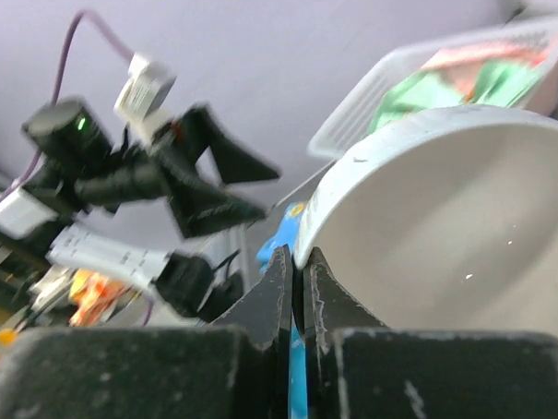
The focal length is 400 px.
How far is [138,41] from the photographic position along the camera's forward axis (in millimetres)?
737

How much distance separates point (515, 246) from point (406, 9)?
0.747 meters

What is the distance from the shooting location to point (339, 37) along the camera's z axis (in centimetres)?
77.3

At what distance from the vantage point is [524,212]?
144mm

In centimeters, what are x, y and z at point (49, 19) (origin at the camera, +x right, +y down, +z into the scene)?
(-39.1, -32.4, 70.3)

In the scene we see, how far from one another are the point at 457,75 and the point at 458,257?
54.8cm

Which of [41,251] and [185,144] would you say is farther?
[41,251]

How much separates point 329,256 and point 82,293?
1109 mm

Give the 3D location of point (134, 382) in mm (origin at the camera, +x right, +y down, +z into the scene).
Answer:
(-11, 14, 32)

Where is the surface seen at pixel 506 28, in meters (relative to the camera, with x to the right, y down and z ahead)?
(0.316, -0.251, 0.530)

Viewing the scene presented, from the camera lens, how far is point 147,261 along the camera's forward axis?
62.7cm

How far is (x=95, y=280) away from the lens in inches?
42.62

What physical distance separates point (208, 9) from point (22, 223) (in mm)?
470

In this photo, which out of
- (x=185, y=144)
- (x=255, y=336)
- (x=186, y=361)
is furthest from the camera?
(x=185, y=144)

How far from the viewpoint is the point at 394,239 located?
158mm

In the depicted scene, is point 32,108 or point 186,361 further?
point 32,108

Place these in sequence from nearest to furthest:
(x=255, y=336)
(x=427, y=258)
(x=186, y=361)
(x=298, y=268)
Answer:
(x=186, y=361)
(x=255, y=336)
(x=298, y=268)
(x=427, y=258)

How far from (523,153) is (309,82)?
72.2cm

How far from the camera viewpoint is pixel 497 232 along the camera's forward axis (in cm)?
15.2

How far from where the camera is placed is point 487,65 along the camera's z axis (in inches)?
21.55

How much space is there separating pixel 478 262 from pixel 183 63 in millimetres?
724

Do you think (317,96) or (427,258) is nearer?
(427,258)

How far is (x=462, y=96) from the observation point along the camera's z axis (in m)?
0.574
